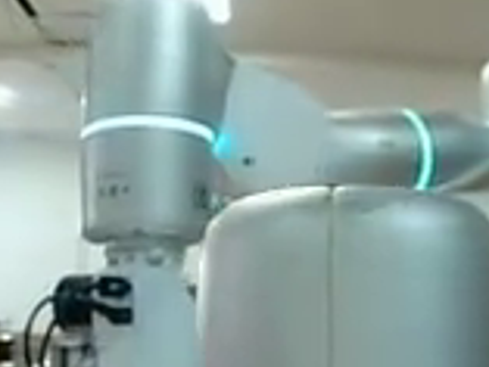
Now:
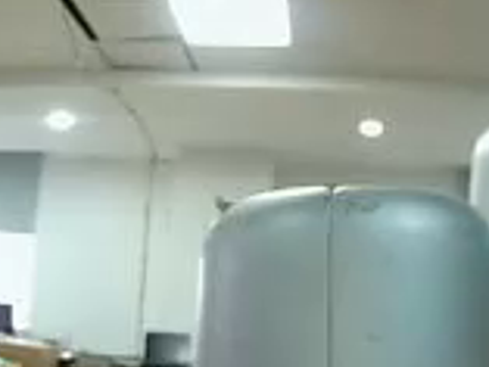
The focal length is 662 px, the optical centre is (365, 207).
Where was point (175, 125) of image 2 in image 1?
hidden
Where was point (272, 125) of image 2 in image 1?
hidden
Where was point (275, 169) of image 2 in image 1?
hidden
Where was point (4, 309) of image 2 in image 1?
out of view
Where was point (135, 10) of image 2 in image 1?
out of view
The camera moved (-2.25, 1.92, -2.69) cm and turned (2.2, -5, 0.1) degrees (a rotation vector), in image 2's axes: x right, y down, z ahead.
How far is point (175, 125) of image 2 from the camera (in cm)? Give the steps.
Same point in image 1: hidden, so can't triangulate
Estimated depth ≈ 473.1 cm
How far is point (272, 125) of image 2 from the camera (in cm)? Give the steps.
Same point in image 1: hidden, so can't triangulate
Estimated depth ≈ 476.1 cm
